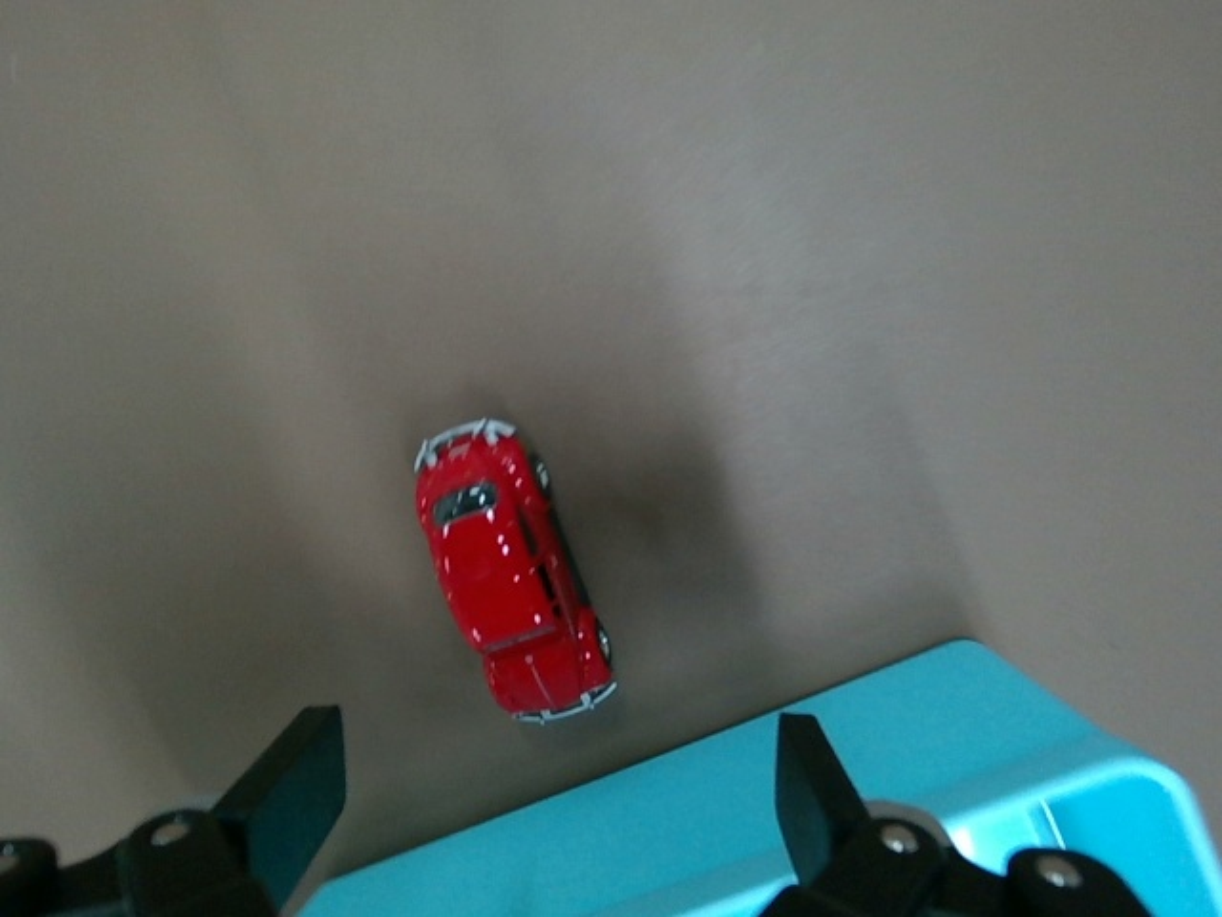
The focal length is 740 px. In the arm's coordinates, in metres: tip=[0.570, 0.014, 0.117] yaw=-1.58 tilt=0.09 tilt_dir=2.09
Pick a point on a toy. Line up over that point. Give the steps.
Toy: at (512, 593)
Going straight down, the gripper lands at: (609, 564)
Offset right in the image ≈ -0.030 m
Offset up in the image ≈ 0.001 m
Image right, in the arm's axes = (cos(yaw), sin(yaw)) = (cos(-1.58), sin(-1.58)) = (-0.009, -1.000)
Image up, in the arm's axes = (-sin(yaw), cos(yaw)) = (1.000, -0.009)
Move = offset right · image right + offset up · image up = -0.030 · (-0.009, -1.000) + 0.001 · (1.000, -0.009) = (0.001, 0.030) m
Target = tip + move = (0.570, 0.014) + (0.001, 0.030) = (0.571, 0.044) m
Distance to move = √(0.001² + 0.030²) = 0.030 m
Already lined up (within 0.02 m)? 0.030 ≥ 0.02, so no
